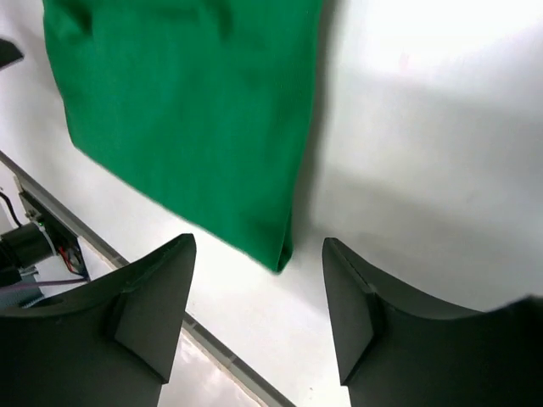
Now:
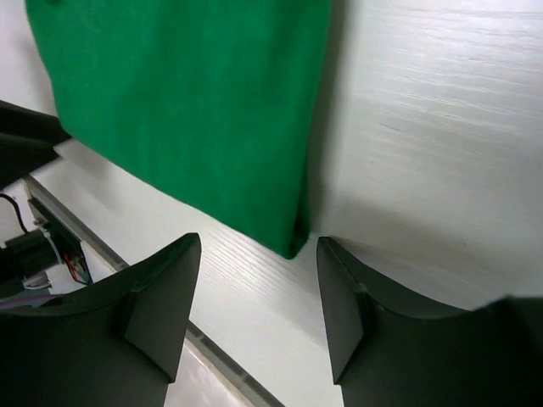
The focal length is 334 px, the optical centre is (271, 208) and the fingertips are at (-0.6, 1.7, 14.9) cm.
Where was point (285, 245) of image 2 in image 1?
[274, 262]
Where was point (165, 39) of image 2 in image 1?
[181, 100]
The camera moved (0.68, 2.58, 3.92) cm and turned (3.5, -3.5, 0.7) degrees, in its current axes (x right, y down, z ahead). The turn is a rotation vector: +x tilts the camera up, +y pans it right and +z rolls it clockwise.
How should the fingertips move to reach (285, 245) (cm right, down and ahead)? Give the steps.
In image 1: (274, 262)
Lens distortion: small
With the camera's turn undone = (274, 262) rotated by (-3.5, 3.5, -0.7) degrees = (295, 283)
Shift in y = 283 - 245 = 38 px
Pixels from centre = 283 - 208 = 75 px
Depth = (focal length × move down - pixels from centre × move ahead) / shift = (334 × 2.58 - 75 × 3.92) / 38 = (861.72 - 294) / 38 = 567.72 / 38 = 14.9 cm
Right of the camera = (x - centre x) × depth / focal length = (285 - 271) × 14.9 / 334 = 0.6 cm
Down from the camera = (y - centre y) × depth / focal length = (245 - 208) × 14.9 / 334 = 1.7 cm
Offset = (right, down, depth) - fingertips = (0.6, 1.7, 14.9) - (-0.6, 1.7, 14.9) = (1.2, 0.0, 0.0) cm
Would the fingertips close on that exact spot? yes
